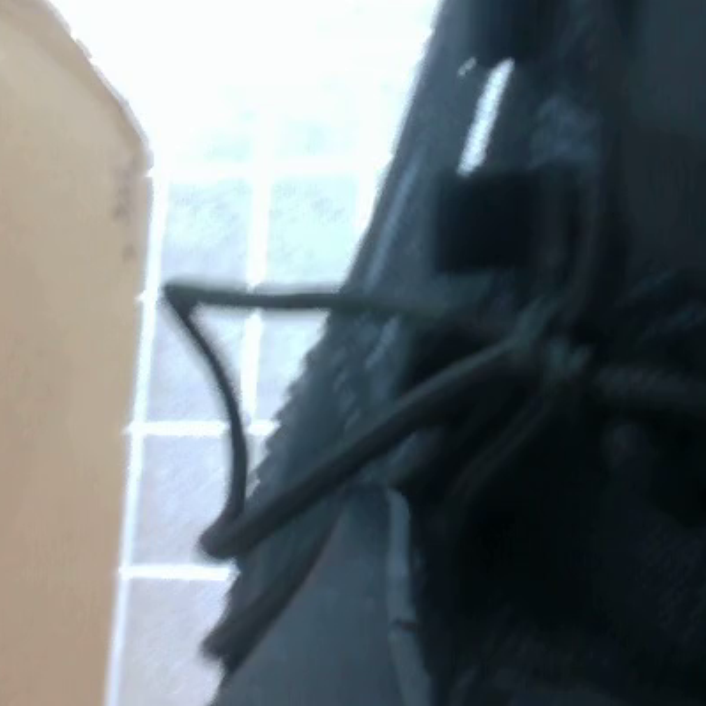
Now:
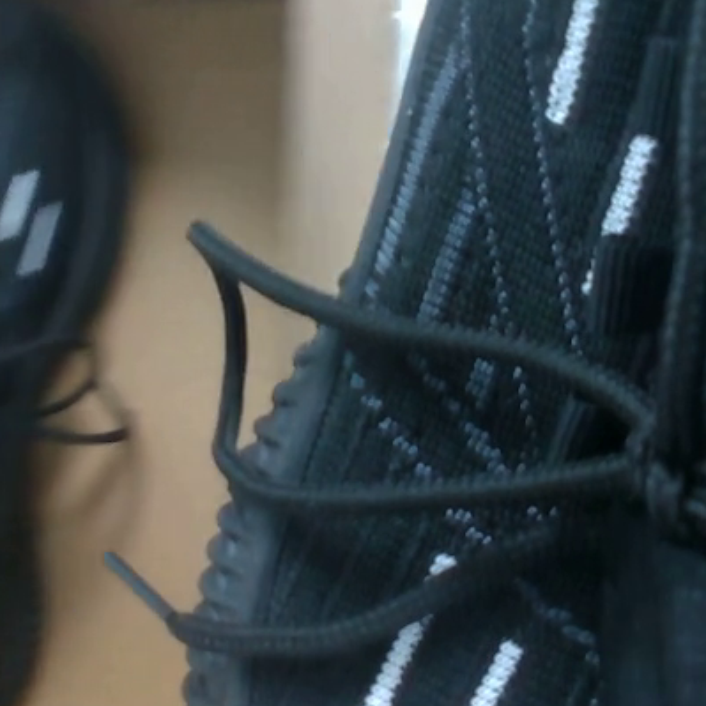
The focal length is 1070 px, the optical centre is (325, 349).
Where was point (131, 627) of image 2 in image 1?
out of view
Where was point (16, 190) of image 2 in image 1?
out of view
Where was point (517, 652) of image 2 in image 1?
out of view
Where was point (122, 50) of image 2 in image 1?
out of view
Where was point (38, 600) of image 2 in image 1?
out of view
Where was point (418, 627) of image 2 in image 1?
out of view
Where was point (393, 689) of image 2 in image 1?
out of view
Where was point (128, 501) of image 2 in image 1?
out of view
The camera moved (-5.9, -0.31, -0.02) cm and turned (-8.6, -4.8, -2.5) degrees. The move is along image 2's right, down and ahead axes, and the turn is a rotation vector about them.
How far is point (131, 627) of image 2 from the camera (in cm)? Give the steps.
Match in image 1: out of view, so can't triangulate
Estimated depth ~ 38.2 cm
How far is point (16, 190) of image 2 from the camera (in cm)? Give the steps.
Match in image 1: out of view, so can't triangulate
Estimated depth ~ 36.1 cm
